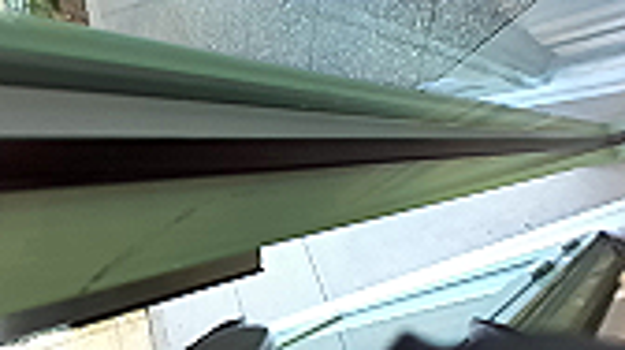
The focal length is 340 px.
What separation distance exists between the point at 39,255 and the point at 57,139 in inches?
1.36

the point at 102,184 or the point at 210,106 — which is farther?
the point at 210,106

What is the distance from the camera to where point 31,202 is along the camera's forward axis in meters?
0.095

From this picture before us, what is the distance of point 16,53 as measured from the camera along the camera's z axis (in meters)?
0.102

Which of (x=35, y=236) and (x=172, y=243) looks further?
(x=172, y=243)

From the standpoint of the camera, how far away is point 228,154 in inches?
5.31

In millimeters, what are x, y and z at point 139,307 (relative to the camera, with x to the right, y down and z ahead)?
(-72, 55, 140)

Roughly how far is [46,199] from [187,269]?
5.8cm

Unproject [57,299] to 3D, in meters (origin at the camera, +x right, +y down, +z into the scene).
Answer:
(-0.079, 0.039, 0.104)

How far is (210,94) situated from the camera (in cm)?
14.2

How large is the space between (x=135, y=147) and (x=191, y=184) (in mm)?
24

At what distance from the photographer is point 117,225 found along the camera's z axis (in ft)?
0.372

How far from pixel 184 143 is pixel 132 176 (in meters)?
0.021

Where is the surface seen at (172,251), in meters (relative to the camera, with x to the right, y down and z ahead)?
(-0.052, 0.029, 0.126)

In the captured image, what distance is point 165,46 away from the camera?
5.30 inches

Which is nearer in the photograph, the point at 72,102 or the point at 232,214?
the point at 72,102

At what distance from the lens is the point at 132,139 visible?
0.113m

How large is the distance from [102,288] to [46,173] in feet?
0.141

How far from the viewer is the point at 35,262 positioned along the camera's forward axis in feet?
0.322

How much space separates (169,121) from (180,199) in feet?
0.098

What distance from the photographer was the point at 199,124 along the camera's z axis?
134 millimetres
